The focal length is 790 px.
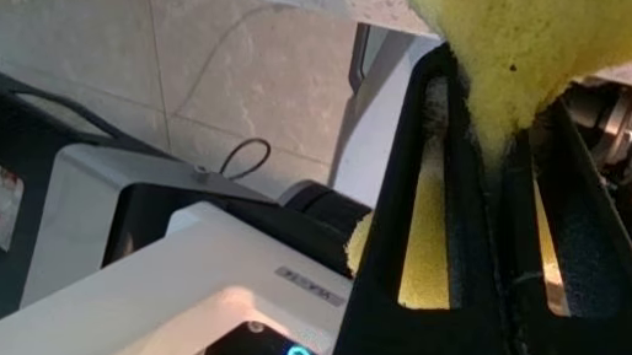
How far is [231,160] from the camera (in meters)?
1.641

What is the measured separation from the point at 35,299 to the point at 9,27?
1491 millimetres

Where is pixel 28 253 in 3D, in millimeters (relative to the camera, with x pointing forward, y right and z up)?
(525, -179, -46)

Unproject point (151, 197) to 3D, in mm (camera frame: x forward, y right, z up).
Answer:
(480, -95, -11)

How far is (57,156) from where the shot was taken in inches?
19.56

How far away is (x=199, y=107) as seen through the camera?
1.635 metres

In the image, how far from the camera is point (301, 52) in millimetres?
1426

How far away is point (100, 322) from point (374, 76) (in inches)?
28.58

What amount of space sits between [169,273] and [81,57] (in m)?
1.470

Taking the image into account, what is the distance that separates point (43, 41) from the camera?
71.53 inches

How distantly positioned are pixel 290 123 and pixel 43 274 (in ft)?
3.335

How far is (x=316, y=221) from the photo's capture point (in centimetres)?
49.9

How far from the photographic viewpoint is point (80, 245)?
498 mm

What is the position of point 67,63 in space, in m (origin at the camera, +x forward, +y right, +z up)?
(1.804, -0.547, 0.256)

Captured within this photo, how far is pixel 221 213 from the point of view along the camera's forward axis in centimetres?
47.0

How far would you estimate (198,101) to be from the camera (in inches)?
64.12
